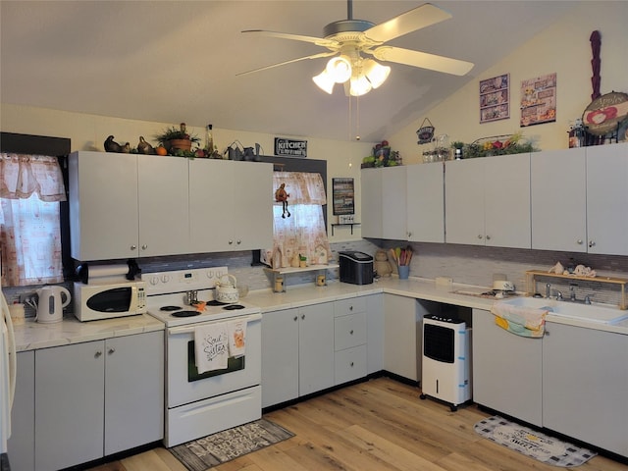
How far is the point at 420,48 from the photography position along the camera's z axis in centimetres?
357

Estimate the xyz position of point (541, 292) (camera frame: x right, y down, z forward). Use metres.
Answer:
(1.80, 0.46, 3.88)

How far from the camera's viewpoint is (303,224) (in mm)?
4570

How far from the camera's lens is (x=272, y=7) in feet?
9.36

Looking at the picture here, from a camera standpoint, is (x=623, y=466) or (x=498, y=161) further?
(x=498, y=161)

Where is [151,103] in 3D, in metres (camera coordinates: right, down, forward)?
(-1.15, -0.94, 3.48)

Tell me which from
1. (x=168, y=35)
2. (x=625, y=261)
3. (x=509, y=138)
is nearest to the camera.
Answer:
(x=168, y=35)

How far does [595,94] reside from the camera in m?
3.51

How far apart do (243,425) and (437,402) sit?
1529mm

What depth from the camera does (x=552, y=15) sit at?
3631 millimetres

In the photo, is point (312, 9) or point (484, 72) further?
point (484, 72)

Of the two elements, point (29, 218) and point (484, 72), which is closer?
point (29, 218)

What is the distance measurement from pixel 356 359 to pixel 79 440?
2.22m

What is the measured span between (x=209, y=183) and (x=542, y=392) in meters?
2.75

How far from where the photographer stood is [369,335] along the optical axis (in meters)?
4.33

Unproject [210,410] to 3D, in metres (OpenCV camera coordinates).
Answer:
(-0.70, 1.19, 3.33)

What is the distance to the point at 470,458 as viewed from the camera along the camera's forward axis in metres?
3.05

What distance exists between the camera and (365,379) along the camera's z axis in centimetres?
437

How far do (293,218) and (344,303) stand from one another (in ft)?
3.07

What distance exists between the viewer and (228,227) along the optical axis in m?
3.73

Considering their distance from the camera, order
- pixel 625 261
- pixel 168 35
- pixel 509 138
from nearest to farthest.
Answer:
pixel 168 35
pixel 625 261
pixel 509 138

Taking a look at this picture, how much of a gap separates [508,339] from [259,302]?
6.10ft

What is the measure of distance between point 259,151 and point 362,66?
2.03m
